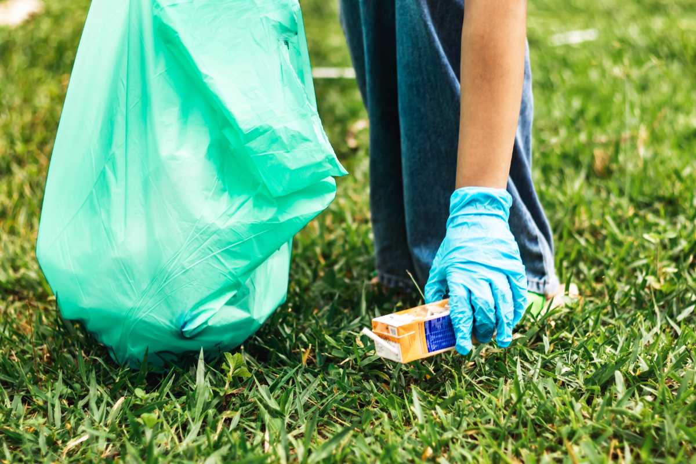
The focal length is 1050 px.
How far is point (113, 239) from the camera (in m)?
1.213
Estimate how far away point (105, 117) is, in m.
1.241
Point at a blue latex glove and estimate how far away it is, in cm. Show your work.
Pixel: (479, 268)
Edge pixels: (477, 187), (482, 341)
Span in the image = sqrt((482 - 477)^2 + (341 - 187)^2) = 154 px
Real span ≈ 18.6 cm
Depth = focal length * real span / span in the image = 1050 * 18.6 / 154 = 126.8 cm
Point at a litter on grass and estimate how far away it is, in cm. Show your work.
Pixel: (413, 332)
Edge pixels: (373, 341), (451, 325)
Span in the image = sqrt((451 - 373)^2 + (341 - 325)^2) = 80 px
Real span ≈ 9.2 cm
Depth = focal length * real span / span in the image = 1050 * 9.2 / 80 = 120.8 cm
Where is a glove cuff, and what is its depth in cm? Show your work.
Pixel: (480, 202)
Edge pixels: (449, 202), (511, 202)
Span in the image = 511 - 449 = 62 px
Real span ≈ 7.5 cm
Depth = focal length * real span / span in the image = 1050 * 7.5 / 62 = 127.0 cm
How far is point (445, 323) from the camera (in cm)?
123.2
